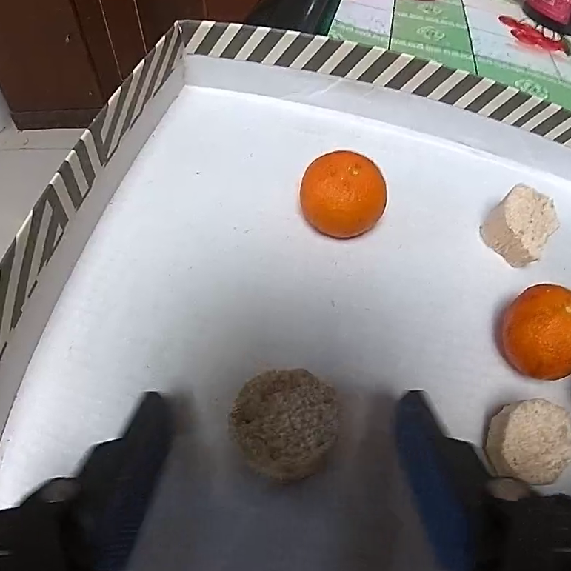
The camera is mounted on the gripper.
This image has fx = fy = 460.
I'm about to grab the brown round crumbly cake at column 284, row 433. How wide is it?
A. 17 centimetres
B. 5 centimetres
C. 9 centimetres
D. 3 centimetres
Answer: D
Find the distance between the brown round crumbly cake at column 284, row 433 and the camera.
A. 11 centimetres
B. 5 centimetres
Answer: A
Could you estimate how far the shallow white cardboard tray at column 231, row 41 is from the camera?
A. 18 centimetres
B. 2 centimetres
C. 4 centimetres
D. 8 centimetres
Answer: A
